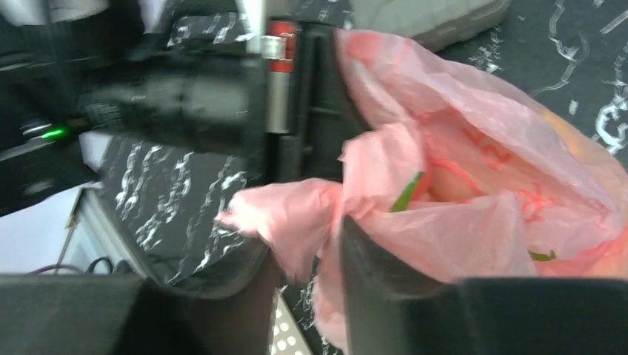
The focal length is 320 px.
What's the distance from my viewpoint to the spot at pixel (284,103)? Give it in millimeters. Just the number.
146
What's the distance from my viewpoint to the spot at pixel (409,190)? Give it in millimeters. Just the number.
134
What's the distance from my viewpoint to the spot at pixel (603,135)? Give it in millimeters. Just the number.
221
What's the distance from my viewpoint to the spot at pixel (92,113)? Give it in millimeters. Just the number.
164
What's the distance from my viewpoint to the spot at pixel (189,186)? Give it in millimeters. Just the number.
470
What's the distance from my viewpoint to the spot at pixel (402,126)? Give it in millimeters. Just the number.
147
